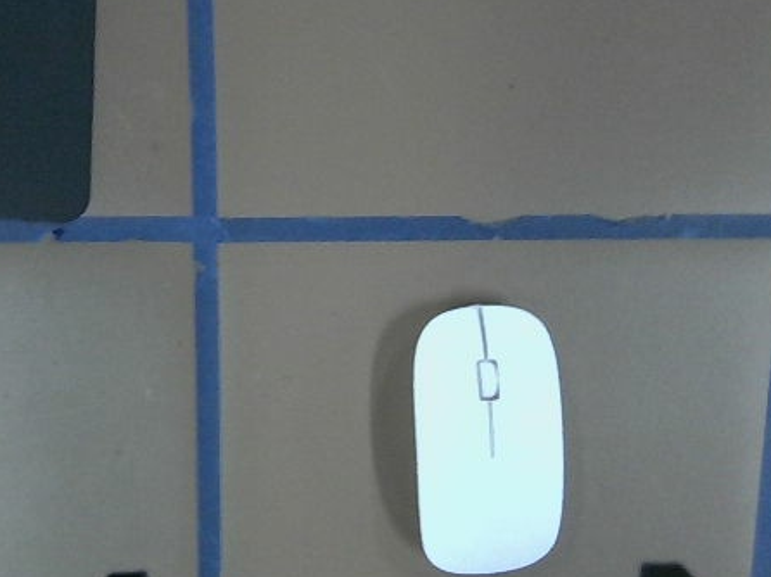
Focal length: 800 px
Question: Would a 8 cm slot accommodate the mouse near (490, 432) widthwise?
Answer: yes

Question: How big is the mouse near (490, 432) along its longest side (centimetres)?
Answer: It's 11.1 cm long.

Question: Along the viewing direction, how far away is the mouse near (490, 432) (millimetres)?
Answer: 311 mm or so.

